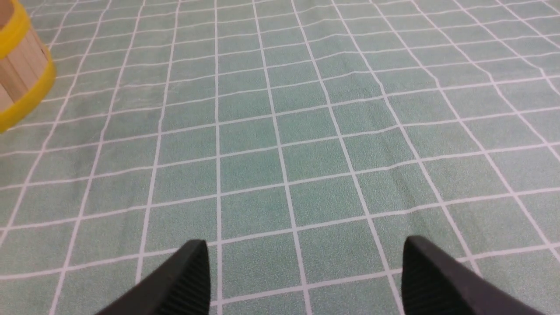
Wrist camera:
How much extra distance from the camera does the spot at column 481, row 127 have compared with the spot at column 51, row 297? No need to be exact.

Around 7 centimeters

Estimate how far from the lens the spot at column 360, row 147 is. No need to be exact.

Around 30 centimeters

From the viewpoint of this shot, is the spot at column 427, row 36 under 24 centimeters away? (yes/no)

No

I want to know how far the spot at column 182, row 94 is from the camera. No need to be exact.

Around 37 centimeters

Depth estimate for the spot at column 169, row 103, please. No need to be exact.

Around 36 centimeters

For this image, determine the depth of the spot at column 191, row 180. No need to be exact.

Around 29 centimeters

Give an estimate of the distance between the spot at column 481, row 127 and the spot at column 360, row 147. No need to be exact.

Around 9 centimeters

